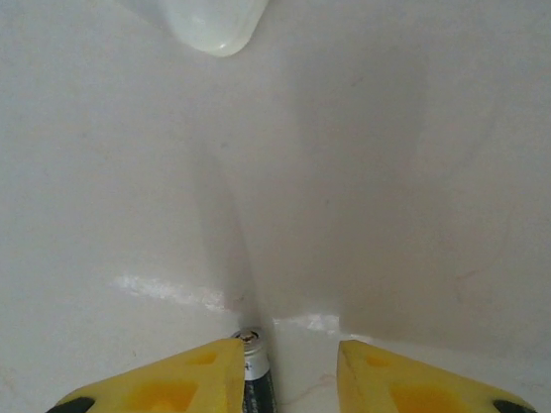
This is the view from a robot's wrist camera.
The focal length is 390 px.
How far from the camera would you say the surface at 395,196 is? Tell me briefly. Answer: The distance between the lens and the surface at 395,196 is 8.8cm.
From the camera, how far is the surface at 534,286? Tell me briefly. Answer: From the viewpoint of this photo, the surface at 534,286 is 8.8cm away.
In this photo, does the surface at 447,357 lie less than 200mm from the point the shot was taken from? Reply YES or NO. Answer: YES.
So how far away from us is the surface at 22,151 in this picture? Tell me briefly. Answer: From where the picture was taken, the surface at 22,151 is about 10.3cm away.
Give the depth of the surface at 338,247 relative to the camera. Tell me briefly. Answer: The distance between the lens and the surface at 338,247 is 9.4cm.
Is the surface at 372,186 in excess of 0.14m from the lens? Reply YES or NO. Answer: NO.
